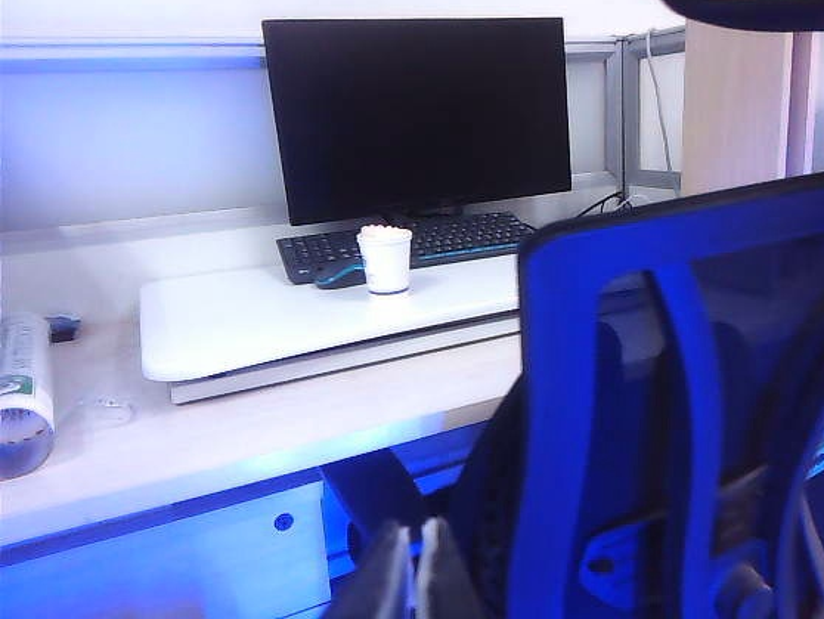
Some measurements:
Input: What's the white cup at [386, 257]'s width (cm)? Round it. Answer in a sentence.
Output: In reality, the white cup at [386, 257] is 7 centimetres wide.
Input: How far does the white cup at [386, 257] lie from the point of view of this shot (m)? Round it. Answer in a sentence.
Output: The white cup at [386, 257] has a depth from the camera of 0.95 metres.
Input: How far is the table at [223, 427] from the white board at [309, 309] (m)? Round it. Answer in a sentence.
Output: The distance separating the table at [223, 427] and the white board at [309, 309] is roughly 0.24 metres.
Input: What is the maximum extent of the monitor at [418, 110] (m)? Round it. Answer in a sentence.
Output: Lengthwise, the monitor at [418, 110] comes in at around 0.55 metres.
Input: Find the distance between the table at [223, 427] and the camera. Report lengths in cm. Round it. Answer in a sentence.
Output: From the lens, the table at [223, 427] is about 72 centimetres away.
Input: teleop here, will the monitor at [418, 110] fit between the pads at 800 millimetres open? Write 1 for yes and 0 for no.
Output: 1
